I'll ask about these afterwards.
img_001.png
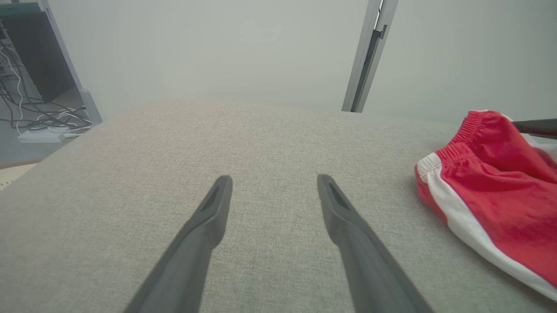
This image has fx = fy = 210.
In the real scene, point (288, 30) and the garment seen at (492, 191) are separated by 59.6 centimetres, point to point.
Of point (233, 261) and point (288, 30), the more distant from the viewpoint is point (288, 30).
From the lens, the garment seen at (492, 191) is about 18.1 centimetres away.
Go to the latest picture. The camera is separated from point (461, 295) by 15.6 centimetres.
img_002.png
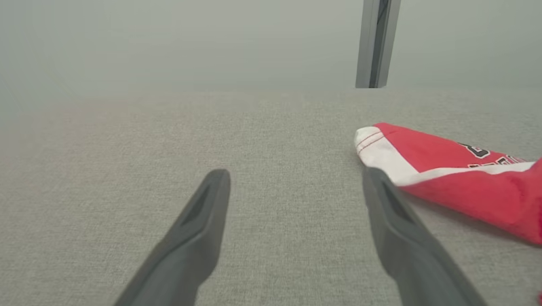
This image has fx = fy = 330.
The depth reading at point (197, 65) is 73.5 centimetres.
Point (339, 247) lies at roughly 21.7 centimetres from the camera.
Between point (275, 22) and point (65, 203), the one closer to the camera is point (65, 203).
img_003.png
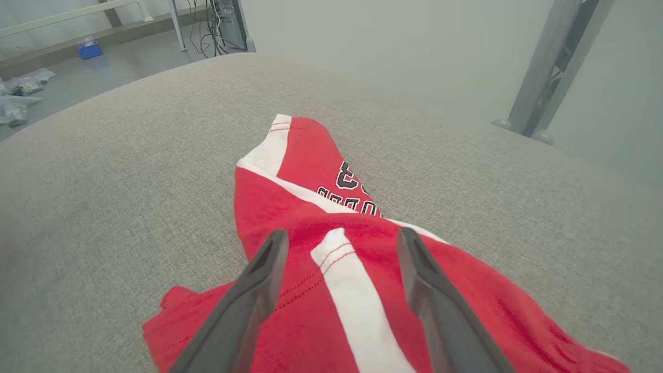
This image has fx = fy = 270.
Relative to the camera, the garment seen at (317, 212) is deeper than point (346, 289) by 3.9 centimetres.
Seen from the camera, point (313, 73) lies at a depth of 43.4 centimetres.
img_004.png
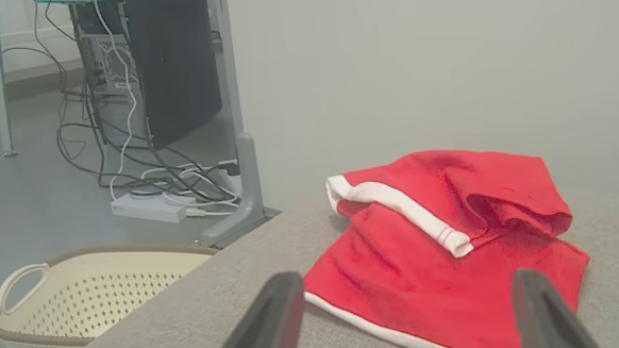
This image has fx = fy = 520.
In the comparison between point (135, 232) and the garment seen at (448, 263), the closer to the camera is the garment seen at (448, 263).
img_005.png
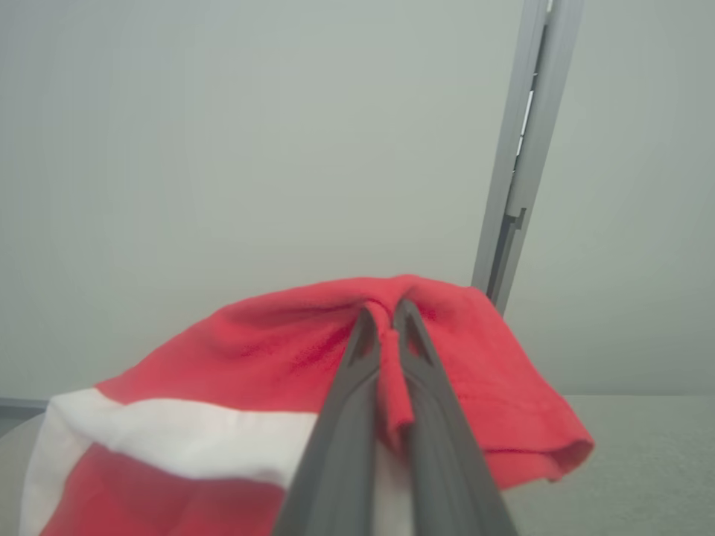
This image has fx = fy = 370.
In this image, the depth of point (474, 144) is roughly 50.1 centimetres.
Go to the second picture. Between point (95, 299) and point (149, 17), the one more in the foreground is point (95, 299).
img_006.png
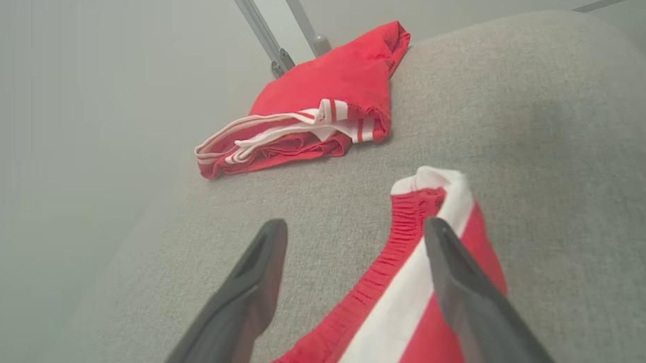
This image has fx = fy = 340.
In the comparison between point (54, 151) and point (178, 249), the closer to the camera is point (178, 249).
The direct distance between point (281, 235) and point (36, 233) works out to 60.1 centimetres.
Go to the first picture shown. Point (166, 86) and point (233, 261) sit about 76.1 centimetres from each other.
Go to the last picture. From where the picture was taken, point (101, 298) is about 35.1 centimetres away.
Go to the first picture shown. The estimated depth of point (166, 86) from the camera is 75.9 centimetres.
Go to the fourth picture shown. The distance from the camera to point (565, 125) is 76.0 centimetres.
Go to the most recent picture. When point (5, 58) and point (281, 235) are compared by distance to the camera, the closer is point (281, 235).
